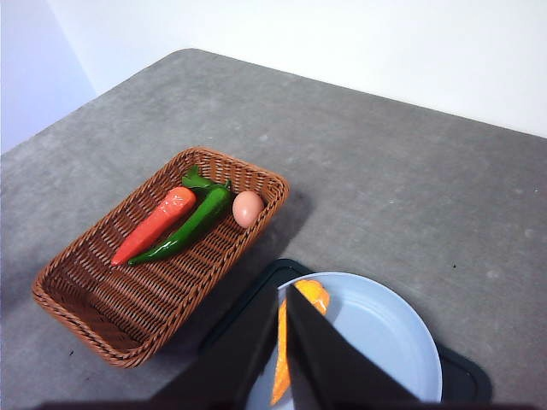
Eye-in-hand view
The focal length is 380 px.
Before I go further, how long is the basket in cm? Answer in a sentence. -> Judging from the image, the basket is about 29 cm long.
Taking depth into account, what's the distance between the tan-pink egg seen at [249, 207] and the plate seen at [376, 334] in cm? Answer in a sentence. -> As the crow flies, the tan-pink egg to the plate is 22 cm.
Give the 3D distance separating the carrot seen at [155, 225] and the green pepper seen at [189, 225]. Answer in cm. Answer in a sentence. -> The direct distance between the carrot and the green pepper works out to 5 cm.
